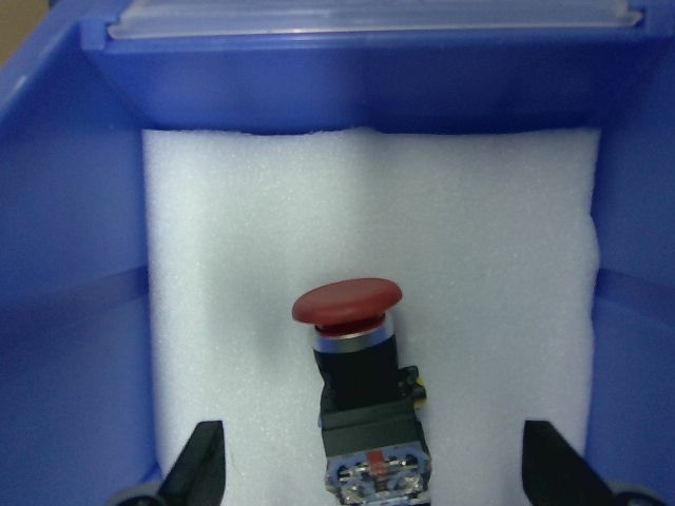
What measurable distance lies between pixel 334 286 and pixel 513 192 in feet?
0.25

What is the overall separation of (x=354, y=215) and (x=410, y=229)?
2.2 centimetres

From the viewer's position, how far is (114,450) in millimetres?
172

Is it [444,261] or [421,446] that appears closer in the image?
[421,446]

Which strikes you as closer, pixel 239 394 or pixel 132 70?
pixel 132 70

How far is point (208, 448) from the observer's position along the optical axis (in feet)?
0.42

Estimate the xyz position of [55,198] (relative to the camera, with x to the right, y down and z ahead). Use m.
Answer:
(-0.081, -0.016, 0.139)

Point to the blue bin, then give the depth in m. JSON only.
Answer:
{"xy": [62, 265], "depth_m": 0.143}

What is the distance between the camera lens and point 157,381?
198 millimetres

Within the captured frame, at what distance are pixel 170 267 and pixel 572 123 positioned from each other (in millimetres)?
162

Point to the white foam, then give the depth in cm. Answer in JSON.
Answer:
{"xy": [265, 232], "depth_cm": 18.9}

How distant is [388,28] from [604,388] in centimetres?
14.6

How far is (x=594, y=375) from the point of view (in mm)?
186

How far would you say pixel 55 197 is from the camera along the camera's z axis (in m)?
0.14

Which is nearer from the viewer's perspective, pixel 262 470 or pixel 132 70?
pixel 132 70

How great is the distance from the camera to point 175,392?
198 millimetres

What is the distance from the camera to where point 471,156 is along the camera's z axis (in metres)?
0.18

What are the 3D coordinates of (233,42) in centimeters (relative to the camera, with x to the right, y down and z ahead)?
(-3.2, -6.4, 14.8)

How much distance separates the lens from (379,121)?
7.18 inches
